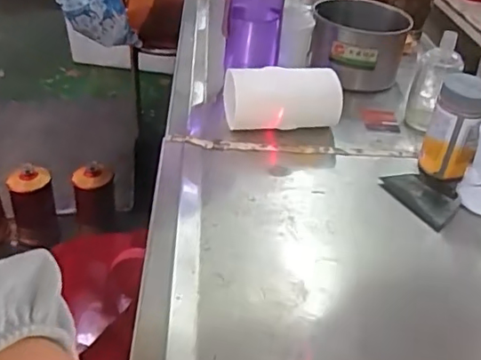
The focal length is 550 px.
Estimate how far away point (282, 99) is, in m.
0.63
